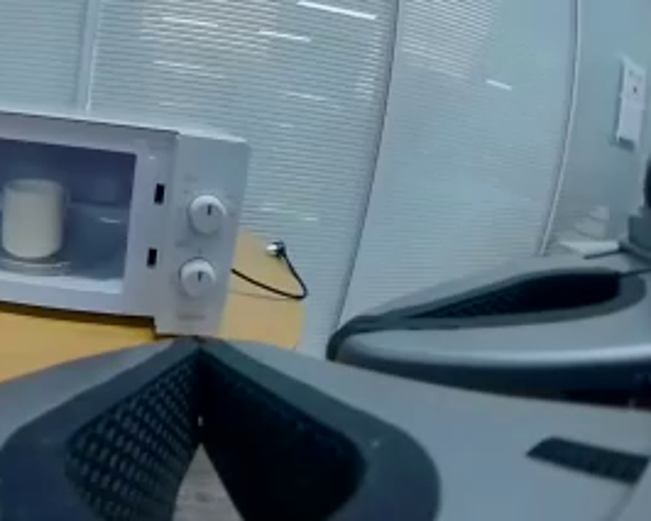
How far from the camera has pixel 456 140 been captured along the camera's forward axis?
5.096 feet

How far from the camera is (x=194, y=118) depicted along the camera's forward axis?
1.116 meters

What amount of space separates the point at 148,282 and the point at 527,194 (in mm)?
1897

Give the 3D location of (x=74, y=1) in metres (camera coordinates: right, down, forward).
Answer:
(-0.771, -0.820, 0.795)

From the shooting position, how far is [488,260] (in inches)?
74.35

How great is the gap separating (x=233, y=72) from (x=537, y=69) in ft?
4.780

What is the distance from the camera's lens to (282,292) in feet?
2.132

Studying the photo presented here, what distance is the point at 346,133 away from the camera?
1348mm

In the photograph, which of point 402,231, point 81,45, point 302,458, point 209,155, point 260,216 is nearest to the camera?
point 302,458

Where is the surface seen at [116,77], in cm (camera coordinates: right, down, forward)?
(-66.0, -58.3, 95.7)

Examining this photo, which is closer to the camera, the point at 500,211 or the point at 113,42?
the point at 113,42

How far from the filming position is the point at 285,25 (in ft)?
3.626

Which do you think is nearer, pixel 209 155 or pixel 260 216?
pixel 209 155

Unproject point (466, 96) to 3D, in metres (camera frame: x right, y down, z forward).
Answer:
(0.624, -0.645, 1.499)

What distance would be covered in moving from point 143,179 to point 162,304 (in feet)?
0.502

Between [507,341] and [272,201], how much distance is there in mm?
1288

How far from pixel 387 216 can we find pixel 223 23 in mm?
977

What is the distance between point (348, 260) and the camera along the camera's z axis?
1563 millimetres

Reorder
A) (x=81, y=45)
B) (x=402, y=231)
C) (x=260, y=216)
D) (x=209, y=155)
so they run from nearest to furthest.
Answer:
1. (x=209, y=155)
2. (x=81, y=45)
3. (x=260, y=216)
4. (x=402, y=231)

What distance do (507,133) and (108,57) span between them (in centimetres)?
170.9

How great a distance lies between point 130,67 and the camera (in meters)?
0.963

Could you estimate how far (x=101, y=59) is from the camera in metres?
0.914
